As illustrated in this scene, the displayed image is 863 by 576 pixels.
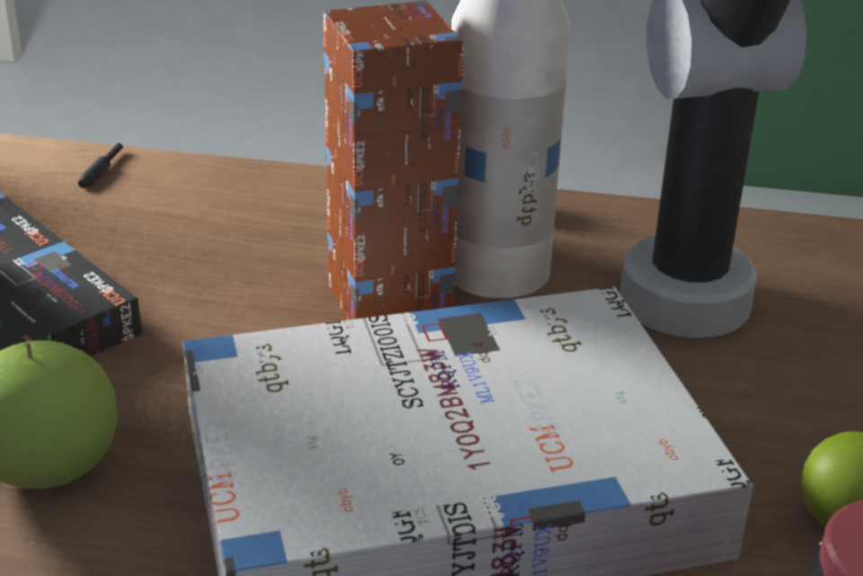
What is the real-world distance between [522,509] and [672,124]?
298 mm

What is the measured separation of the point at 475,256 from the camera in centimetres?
91.6

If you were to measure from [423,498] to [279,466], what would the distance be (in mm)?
78

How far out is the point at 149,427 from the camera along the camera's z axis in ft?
2.626

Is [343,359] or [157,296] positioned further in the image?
[157,296]

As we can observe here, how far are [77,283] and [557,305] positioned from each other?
0.314m

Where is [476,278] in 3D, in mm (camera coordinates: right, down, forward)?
(31, -7, 925)

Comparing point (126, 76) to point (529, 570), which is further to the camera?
point (126, 76)

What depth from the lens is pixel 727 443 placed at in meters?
0.801

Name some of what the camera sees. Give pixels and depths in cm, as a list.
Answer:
- plug [98, 167]: 105.6 cm

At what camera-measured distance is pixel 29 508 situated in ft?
2.423

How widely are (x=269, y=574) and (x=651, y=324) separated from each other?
0.359 m

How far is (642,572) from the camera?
704mm

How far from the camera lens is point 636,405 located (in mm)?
744

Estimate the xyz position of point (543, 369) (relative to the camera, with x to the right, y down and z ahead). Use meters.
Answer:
(0.064, 0.047, 0.770)

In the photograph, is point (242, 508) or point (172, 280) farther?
point (172, 280)

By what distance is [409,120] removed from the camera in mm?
812

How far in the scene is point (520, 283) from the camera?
926 mm
